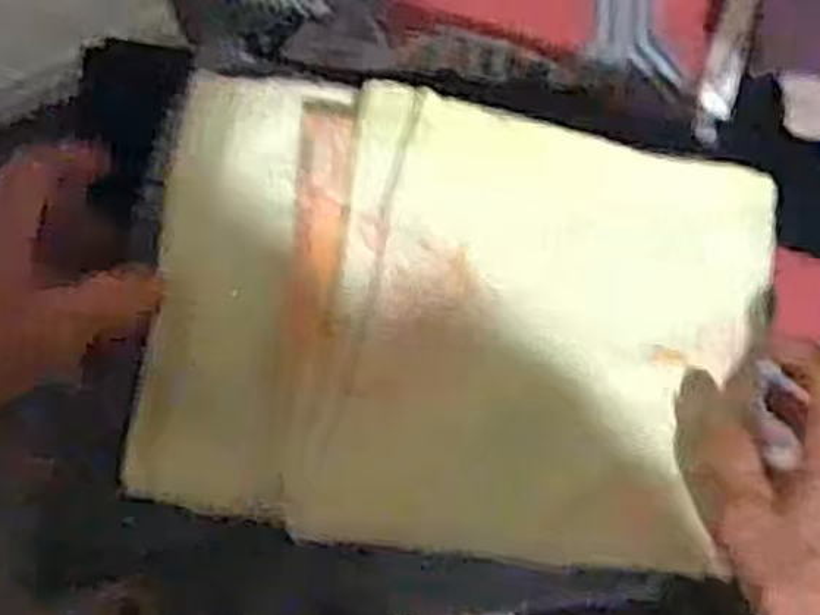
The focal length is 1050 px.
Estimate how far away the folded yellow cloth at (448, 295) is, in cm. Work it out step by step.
Endpoints: (157, 270), (756, 352)
Real size ≈ 27.4 cm
Apparent size = √((756 - 157)² + (352 - 270)²) = 605 px
Depth = focal length · real size / apparent size = 1050 · 27.4 / 605 = 47.6 cm
